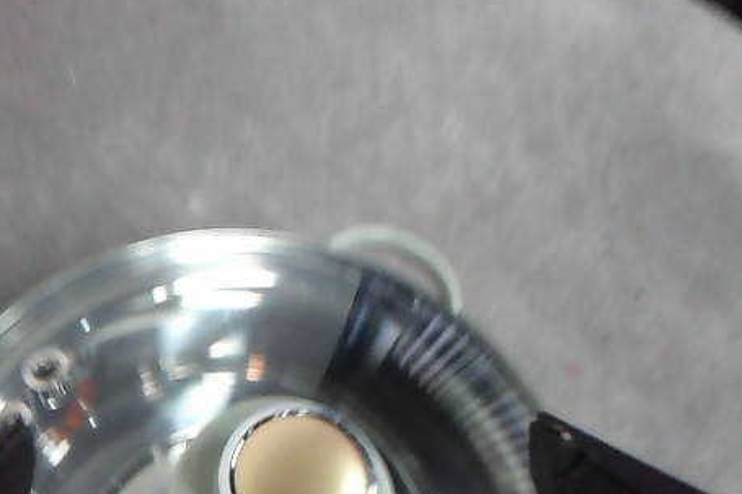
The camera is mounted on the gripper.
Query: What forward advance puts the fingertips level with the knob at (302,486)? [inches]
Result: 2.5
